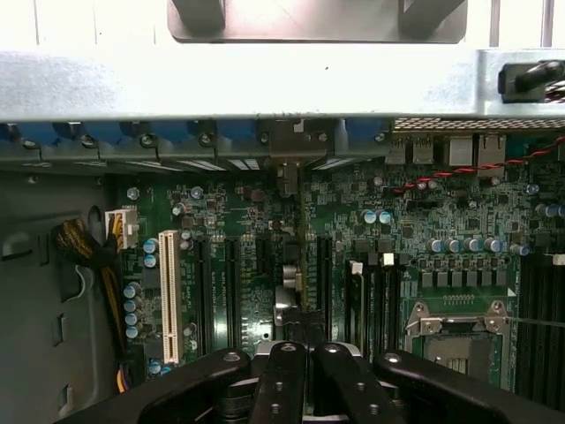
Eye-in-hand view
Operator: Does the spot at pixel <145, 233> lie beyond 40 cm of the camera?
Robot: Nope
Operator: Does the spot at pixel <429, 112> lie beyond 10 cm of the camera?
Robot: Nope
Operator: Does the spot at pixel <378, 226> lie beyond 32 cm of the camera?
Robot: Nope
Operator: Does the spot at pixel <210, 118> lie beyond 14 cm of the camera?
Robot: Nope
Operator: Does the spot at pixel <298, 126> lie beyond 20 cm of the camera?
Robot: Nope
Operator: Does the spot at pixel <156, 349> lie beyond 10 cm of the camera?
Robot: Yep
